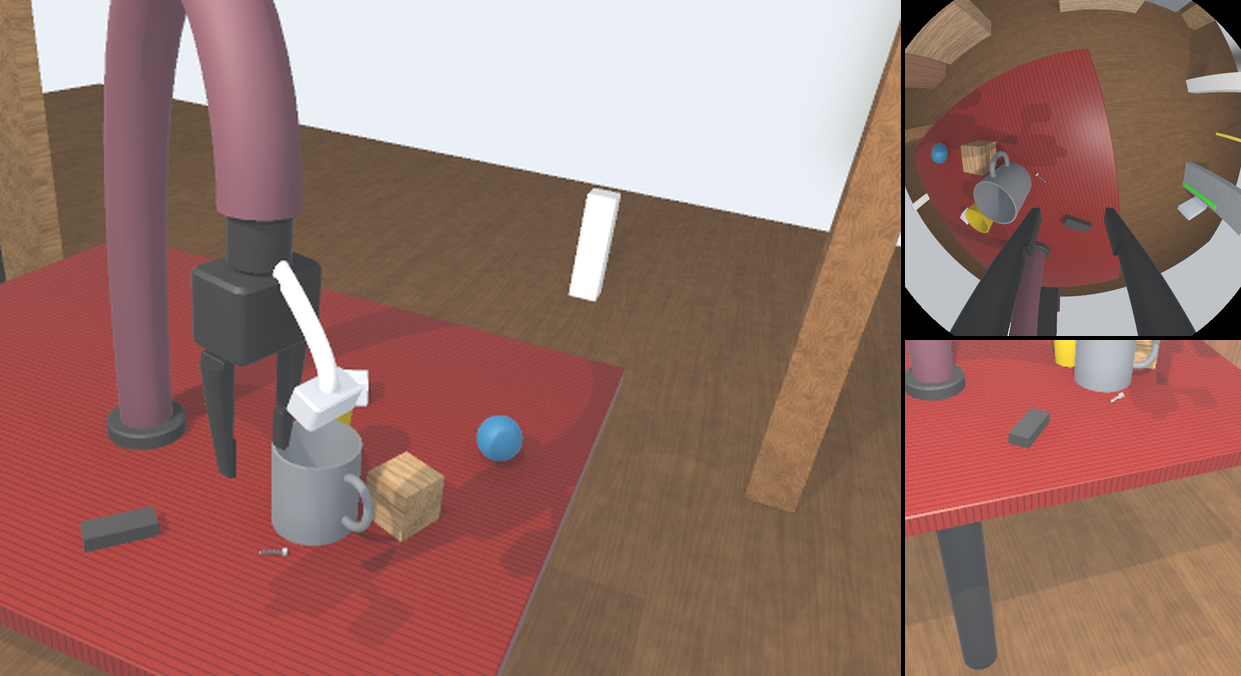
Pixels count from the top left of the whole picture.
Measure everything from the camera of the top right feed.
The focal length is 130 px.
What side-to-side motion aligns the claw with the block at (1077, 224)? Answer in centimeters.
1.0 centimeters to the right
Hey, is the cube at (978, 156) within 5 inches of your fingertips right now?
No
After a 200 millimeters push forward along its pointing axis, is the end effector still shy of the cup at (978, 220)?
No
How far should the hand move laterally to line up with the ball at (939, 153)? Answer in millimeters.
348 millimeters to the left
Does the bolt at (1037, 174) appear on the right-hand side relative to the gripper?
No
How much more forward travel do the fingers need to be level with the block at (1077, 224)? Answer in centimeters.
~16.2 centimeters
